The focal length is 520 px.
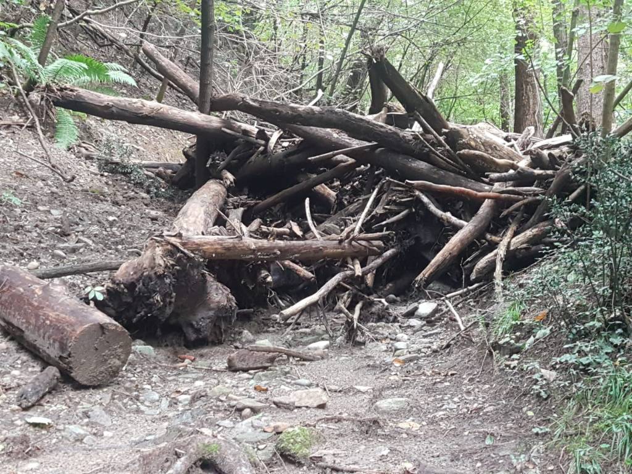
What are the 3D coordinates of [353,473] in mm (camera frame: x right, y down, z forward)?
(175, 1086, 2381)

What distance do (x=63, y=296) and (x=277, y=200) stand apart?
3.41 metres

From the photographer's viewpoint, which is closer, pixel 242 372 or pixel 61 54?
pixel 242 372

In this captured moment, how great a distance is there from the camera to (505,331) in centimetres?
348

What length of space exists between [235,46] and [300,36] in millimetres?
1783

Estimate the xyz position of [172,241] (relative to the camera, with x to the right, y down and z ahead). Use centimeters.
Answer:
(-110, 3, 397)

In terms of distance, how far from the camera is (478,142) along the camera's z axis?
221 inches

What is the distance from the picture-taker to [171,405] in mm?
3273

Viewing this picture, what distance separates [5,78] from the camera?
5.26 meters

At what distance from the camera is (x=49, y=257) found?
4805mm

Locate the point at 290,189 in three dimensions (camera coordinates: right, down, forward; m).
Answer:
(-0.33, -0.61, 6.59)

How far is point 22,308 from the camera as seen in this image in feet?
11.3

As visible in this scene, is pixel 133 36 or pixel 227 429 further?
pixel 133 36

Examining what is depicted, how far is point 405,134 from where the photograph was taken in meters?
6.02

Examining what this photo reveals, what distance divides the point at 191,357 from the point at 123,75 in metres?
3.66

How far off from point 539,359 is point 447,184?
2.84m

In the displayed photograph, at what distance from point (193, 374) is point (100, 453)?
1.20 meters

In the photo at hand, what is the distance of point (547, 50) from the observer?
12.0 meters

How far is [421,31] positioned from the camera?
10.5m

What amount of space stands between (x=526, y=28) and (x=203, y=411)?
8.82m

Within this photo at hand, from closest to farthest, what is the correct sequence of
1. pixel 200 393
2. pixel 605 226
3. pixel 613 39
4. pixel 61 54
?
pixel 605 226, pixel 200 393, pixel 613 39, pixel 61 54

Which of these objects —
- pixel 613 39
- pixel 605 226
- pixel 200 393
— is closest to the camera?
pixel 605 226

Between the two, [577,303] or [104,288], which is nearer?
[577,303]
